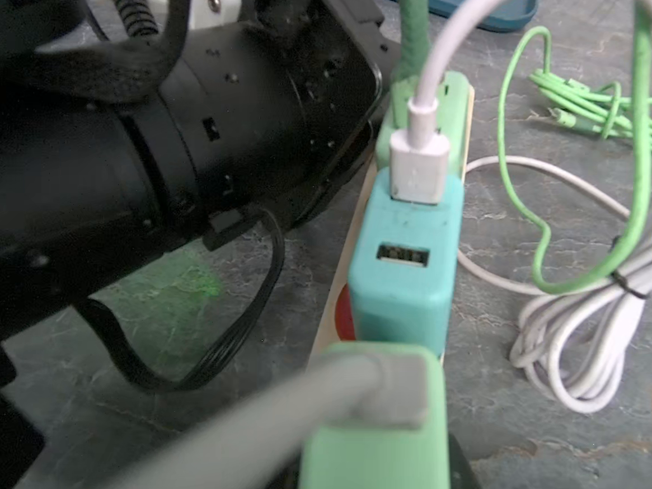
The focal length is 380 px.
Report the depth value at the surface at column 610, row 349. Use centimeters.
approx. 12.6 cm
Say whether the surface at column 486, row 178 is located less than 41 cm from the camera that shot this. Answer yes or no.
yes
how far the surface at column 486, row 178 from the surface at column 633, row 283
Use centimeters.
approx. 10.5 cm
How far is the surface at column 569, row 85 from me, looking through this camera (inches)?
approx. 8.6 in
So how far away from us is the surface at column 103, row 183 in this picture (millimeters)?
approx. 91 mm
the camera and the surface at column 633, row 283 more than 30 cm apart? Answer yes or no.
no
